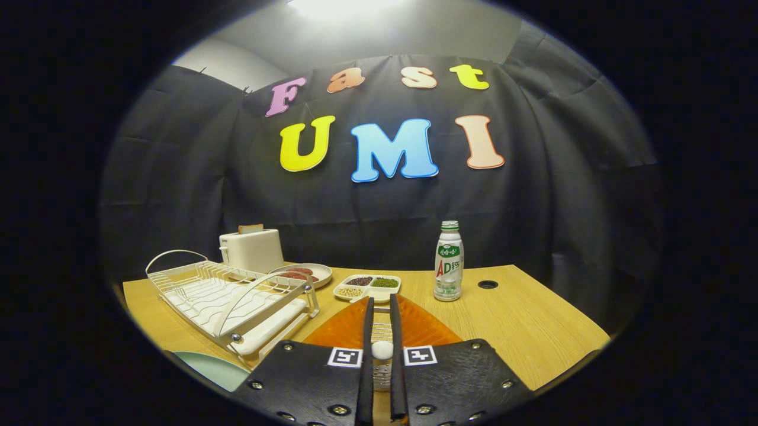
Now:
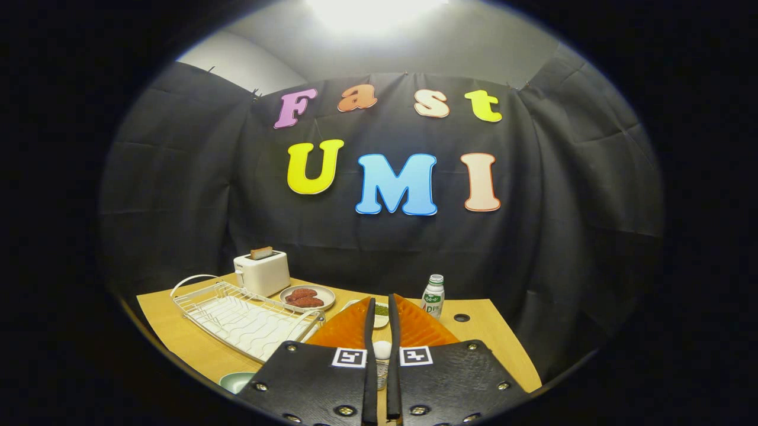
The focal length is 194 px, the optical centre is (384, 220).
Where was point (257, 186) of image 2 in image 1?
[250, 171]
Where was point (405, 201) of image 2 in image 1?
[404, 164]
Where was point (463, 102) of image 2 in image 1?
[449, 74]
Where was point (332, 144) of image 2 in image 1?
[323, 120]
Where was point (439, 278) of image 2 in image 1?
[453, 221]
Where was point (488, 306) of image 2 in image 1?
[515, 271]
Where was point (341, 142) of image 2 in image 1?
[332, 117]
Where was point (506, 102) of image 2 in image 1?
[490, 73]
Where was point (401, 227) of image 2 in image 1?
[401, 192]
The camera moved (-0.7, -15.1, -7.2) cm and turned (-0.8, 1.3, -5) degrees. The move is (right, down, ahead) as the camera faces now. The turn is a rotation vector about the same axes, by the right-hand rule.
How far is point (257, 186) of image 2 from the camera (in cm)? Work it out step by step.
In image 1: (250, 171)
Lens distortion: too large to triangulate
Estimated depth ≈ 84.5 cm
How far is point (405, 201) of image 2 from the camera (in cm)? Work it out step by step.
In image 1: (404, 164)
Lens distortion: too large to triangulate
Estimated depth ≈ 75.9 cm
